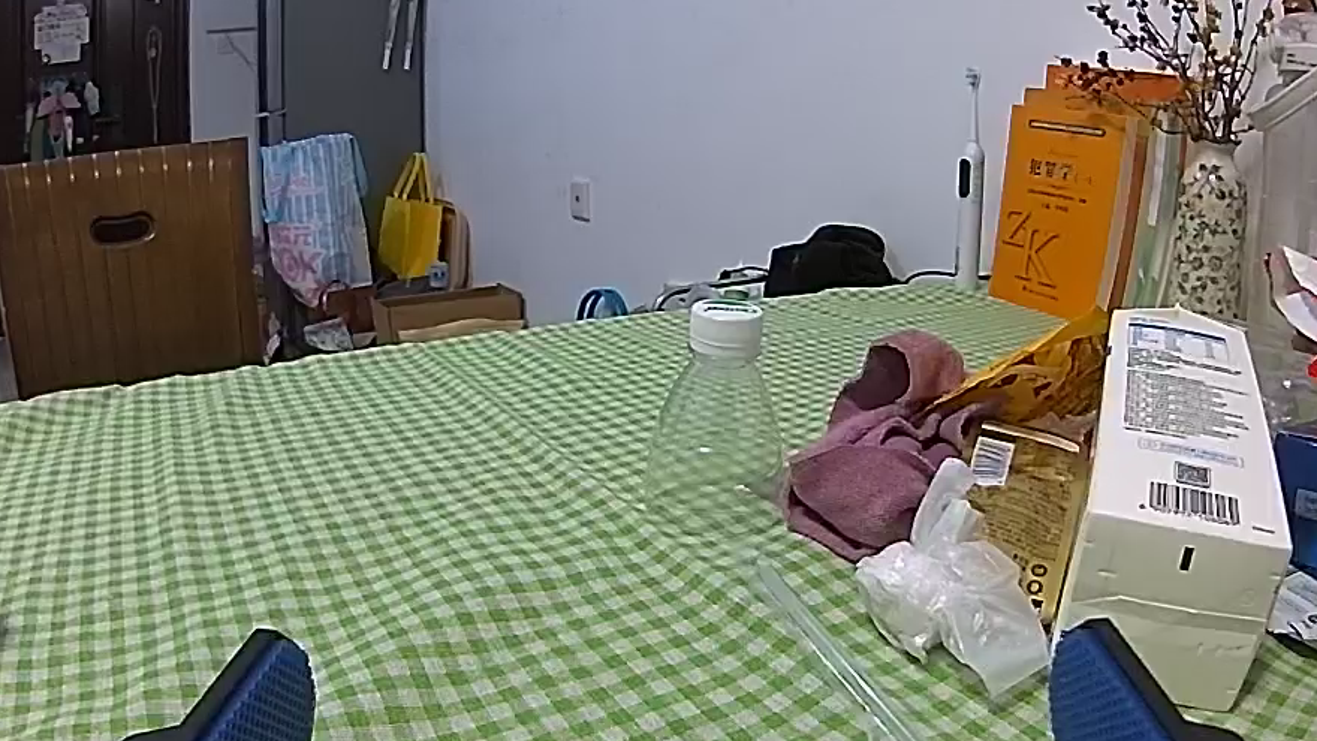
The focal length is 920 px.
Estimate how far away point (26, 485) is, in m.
0.42
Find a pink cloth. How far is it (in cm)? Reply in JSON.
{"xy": [858, 482], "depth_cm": 37.2}
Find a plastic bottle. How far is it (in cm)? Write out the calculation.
Position in the image: (717, 434)
Opposite edges: (662, 411), (776, 424)
Size in pixels = √((776 - 662)² + (424 - 411)²) = 115 px
Real size ≈ 5.1 cm
Distance = focal length · real size / size in pixels = 920 · 5.1 / 115 = 40.8 cm
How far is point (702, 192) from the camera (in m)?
1.64
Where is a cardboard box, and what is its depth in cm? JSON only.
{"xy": [1183, 530], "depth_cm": 24.9}
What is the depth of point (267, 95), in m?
2.75
